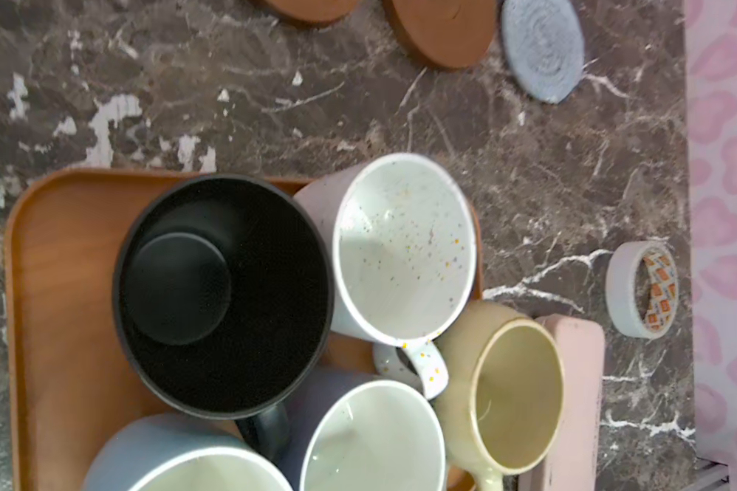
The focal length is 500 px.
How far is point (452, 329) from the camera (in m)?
0.300
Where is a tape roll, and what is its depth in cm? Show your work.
Pixel: (642, 289)
Endpoints: (641, 241), (641, 338)
Span in pixels = 338 - 241 = 97 px
Real span ≈ 9.0 cm
Depth = focal length · real span / span in pixels = 500 · 9.0 / 97 = 46.4 cm
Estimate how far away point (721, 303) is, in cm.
62.9
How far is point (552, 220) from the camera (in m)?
0.456
